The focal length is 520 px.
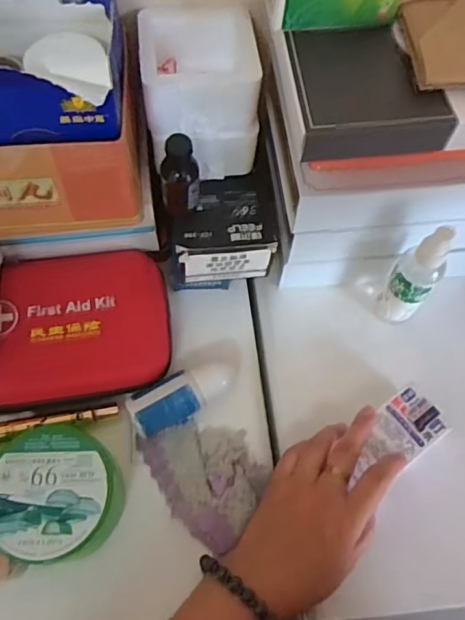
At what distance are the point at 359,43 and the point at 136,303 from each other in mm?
272

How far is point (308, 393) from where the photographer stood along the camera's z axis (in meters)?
0.492

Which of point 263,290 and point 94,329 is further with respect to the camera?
point 263,290

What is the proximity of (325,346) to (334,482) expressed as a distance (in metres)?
0.147

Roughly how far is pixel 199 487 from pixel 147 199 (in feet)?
0.792

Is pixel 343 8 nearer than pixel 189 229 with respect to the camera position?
Yes

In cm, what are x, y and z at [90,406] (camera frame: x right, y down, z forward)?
(-12.5, 8.5, 45.7)

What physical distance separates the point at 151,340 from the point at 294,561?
21.5 cm

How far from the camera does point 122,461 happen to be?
44.9cm

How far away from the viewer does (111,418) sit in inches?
17.94

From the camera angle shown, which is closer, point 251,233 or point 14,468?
point 14,468

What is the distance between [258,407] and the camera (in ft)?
1.579

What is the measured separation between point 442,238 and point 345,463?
0.190 metres

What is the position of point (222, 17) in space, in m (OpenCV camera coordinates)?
(-0.008, -0.237, 0.421)

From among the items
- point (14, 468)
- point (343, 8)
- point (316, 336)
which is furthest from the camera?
point (316, 336)

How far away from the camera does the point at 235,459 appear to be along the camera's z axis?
44.4 cm

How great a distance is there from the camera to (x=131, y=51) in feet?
1.295

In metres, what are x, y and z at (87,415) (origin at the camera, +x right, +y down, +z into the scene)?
(-0.125, 0.091, 0.447)

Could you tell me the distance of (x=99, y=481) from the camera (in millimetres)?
391

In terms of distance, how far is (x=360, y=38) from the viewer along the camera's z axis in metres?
0.368

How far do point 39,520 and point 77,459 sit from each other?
0.049 metres

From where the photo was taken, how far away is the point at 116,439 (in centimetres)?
45.0

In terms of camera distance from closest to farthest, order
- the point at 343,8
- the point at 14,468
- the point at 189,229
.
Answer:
1. the point at 343,8
2. the point at 14,468
3. the point at 189,229
